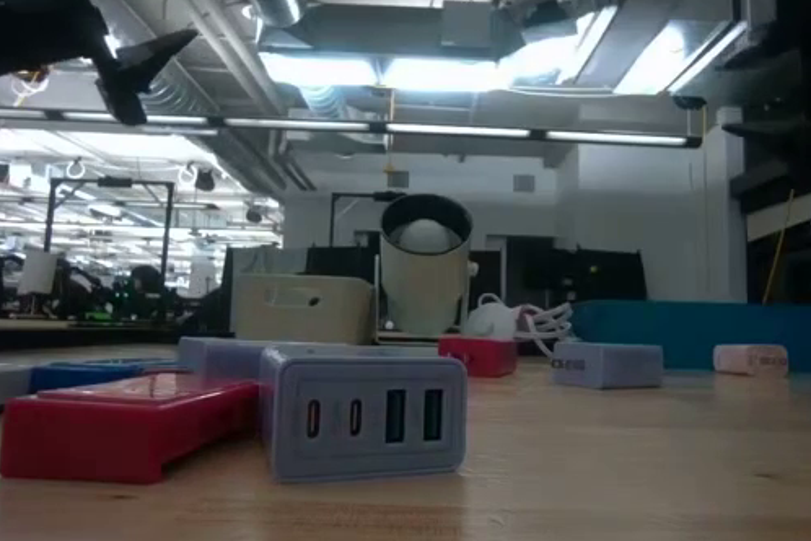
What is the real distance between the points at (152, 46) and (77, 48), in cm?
6.7
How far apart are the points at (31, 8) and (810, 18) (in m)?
0.612
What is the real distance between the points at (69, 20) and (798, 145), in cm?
63.2
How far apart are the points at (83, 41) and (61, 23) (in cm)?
1.9
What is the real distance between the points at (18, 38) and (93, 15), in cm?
6.5
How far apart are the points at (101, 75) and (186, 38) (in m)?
0.081
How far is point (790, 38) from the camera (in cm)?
45.5
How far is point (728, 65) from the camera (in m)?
0.515
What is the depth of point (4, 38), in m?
0.395
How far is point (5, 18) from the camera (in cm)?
39.0
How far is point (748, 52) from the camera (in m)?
0.487
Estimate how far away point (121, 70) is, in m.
0.463
